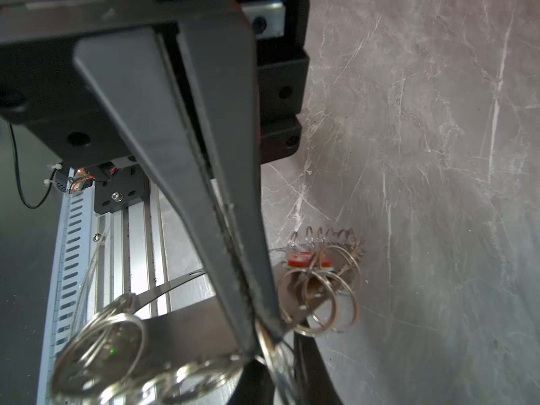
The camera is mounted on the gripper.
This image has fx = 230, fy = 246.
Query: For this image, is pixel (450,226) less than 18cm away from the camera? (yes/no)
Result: no
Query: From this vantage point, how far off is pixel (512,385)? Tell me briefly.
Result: Pixel (512,385) sits 17.8cm from the camera.
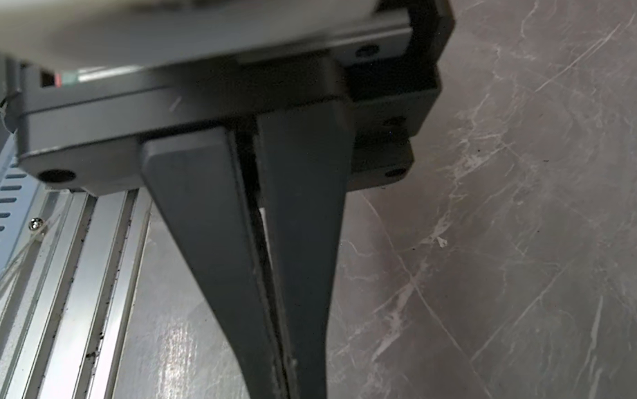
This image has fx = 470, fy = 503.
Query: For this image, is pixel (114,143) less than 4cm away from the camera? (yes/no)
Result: no
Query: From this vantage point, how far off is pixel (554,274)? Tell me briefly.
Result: Pixel (554,274) sits 28.9cm from the camera.
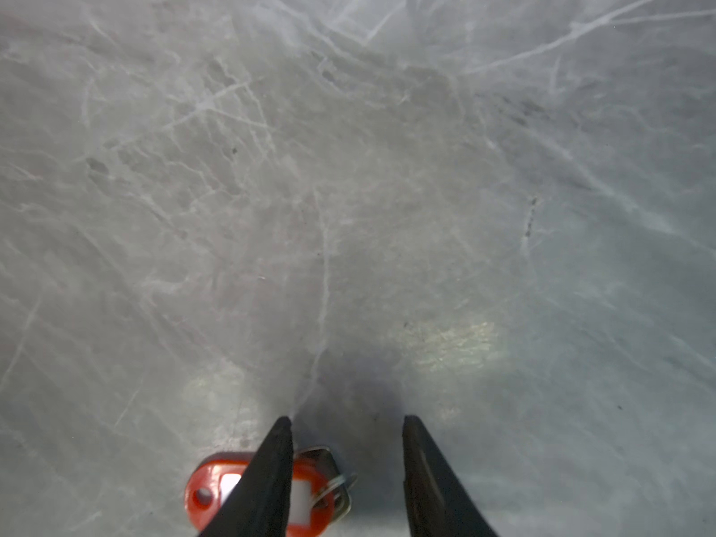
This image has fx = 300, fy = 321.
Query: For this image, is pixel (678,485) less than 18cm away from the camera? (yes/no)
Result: yes
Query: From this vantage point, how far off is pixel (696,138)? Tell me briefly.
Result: Pixel (696,138) sits 10.8cm from the camera.
